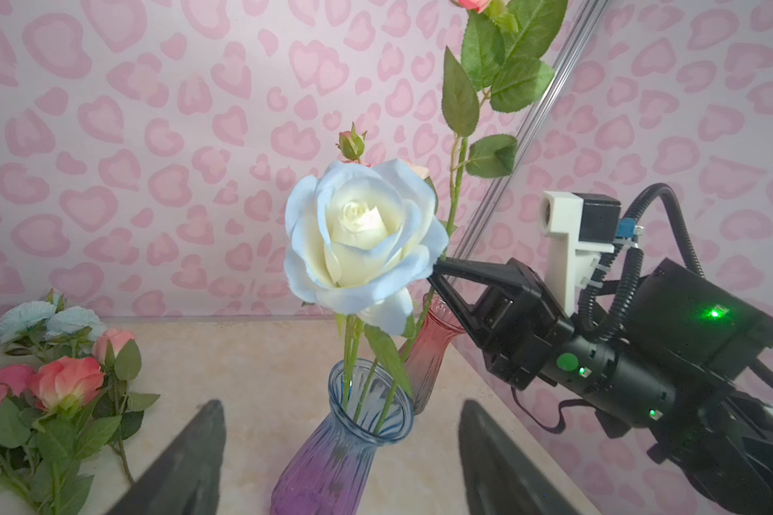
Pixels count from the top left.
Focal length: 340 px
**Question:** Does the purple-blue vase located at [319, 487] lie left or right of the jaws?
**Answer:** left

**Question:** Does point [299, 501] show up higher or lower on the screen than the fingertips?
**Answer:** lower

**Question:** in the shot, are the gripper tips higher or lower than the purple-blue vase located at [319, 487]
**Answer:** higher

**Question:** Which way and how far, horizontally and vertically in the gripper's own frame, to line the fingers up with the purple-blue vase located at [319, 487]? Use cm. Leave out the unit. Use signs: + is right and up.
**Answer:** -2, -34

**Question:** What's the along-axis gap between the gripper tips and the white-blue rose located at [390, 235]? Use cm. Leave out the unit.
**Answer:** 8

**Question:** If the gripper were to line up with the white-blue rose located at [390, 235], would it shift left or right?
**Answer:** right

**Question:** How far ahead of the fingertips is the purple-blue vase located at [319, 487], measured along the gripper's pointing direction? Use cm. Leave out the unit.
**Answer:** 16

